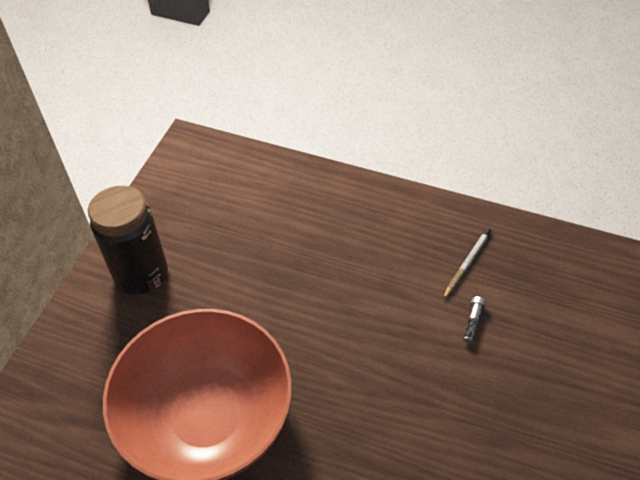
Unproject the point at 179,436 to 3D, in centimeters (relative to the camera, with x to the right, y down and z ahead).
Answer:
(-13.6, 19.0, 67.6)

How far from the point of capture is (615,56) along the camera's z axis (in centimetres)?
204.6

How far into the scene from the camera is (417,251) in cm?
81.2

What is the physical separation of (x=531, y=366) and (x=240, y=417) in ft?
0.991

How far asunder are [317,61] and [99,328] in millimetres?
1438

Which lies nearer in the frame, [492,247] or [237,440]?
[237,440]

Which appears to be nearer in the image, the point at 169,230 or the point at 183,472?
the point at 183,472

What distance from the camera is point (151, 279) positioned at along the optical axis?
0.758m

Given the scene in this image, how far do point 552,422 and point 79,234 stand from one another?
0.894m

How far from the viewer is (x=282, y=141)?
1.840m

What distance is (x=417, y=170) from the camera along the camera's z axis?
5.836 feet

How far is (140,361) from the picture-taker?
690 millimetres

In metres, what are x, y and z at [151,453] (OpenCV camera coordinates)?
(-0.157, 0.199, 0.652)

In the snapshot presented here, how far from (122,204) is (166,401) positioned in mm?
200

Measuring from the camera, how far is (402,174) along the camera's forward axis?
1771 mm

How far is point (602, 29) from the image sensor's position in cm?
212.1

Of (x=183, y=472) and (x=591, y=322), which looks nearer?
(x=183, y=472)

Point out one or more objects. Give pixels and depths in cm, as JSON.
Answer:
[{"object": "pencil", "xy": [468, 261], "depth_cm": 79.5}, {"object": "bowl", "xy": [197, 396], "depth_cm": 70.1}]
